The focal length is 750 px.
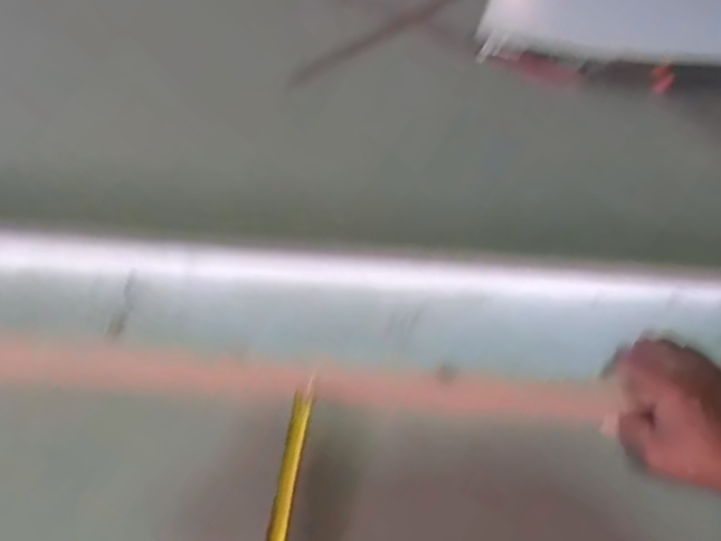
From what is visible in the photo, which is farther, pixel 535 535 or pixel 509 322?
pixel 509 322

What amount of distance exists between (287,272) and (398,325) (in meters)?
0.124

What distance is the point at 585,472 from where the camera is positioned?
24.61 inches

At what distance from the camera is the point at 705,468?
0.563m

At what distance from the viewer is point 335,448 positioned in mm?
641

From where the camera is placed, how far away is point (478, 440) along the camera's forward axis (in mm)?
638

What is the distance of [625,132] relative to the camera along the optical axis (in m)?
0.864

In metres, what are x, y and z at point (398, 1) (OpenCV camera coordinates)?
(0.092, -0.639, 1.805)

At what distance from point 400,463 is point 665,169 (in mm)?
464

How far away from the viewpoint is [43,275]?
30.89 inches

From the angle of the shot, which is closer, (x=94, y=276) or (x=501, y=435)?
(x=501, y=435)

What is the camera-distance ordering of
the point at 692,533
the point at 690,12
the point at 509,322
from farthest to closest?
the point at 690,12, the point at 509,322, the point at 692,533

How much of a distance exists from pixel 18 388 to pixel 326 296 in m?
0.302

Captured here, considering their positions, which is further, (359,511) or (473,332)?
(473,332)

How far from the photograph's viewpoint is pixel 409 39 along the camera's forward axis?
947 millimetres

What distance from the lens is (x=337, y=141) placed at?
0.932 meters

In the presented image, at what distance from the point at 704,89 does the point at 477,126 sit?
0.312 metres

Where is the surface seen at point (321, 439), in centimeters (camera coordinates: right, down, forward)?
(-3.3, 14.6, 64.8)

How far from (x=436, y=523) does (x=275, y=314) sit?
0.261 meters

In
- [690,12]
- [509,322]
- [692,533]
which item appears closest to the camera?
[692,533]

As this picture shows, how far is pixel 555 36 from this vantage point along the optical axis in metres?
1.696

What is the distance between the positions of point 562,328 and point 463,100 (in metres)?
0.328

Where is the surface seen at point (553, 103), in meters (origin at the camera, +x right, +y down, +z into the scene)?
(0.233, -0.200, 0.908)
